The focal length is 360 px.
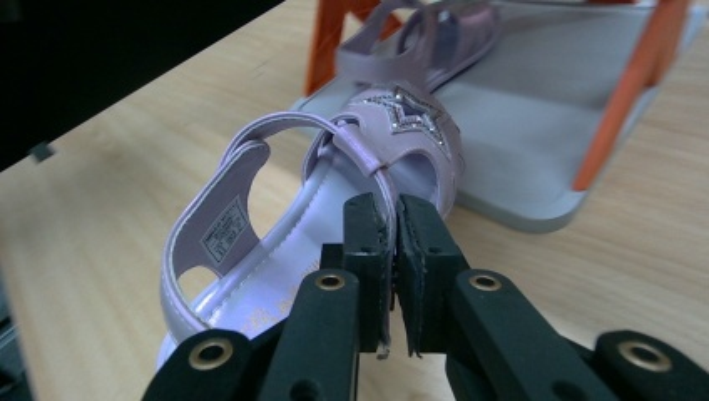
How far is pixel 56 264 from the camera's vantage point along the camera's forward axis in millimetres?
282

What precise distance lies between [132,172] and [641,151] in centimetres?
40.5

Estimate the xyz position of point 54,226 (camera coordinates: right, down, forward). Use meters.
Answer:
(-0.265, 0.023, 0.319)

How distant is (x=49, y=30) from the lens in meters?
0.614

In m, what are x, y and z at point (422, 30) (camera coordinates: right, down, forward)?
(0.046, -0.115, 0.246)

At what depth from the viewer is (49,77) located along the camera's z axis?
0.634m

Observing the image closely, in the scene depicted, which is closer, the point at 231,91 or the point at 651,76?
the point at 651,76

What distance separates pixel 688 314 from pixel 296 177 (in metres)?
0.234

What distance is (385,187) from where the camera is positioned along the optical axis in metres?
0.108

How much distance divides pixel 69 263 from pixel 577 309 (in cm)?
34.2

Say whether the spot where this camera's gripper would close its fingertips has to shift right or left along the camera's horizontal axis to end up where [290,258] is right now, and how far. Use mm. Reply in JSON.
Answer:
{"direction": "left", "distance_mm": 38}

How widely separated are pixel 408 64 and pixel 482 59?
103 mm

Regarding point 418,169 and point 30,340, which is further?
point 30,340

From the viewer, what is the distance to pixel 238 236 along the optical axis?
0.164 meters

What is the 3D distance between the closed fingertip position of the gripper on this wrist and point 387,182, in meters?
0.012

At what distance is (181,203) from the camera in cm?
29.4

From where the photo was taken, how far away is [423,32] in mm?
245

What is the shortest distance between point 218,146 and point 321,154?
0.207 metres

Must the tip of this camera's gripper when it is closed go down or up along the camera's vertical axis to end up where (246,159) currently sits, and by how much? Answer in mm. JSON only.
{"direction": "up", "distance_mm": 23}

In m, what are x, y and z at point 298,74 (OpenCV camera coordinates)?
(-0.061, -0.138, 0.398)

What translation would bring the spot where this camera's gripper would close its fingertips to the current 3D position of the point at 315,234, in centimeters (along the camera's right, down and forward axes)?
(-2.7, 1.0, 5.8)

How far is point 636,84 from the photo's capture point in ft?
0.567

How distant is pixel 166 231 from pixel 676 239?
0.316 meters

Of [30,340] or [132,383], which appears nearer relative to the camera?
[132,383]

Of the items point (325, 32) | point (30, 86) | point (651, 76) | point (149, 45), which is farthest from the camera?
point (149, 45)

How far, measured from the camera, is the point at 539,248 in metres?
0.191

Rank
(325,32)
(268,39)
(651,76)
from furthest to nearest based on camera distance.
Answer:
1. (268,39)
2. (325,32)
3. (651,76)
